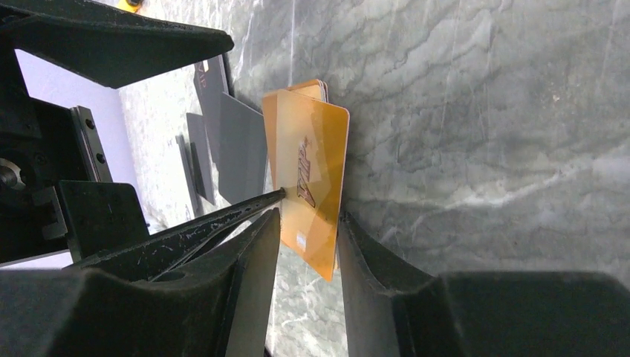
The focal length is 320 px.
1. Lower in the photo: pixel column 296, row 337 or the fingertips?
Pixel column 296, row 337.
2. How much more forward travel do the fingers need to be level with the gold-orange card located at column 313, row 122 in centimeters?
3.1
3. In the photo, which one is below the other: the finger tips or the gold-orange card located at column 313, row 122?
The finger tips.
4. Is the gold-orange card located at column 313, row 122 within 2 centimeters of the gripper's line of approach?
Nope.
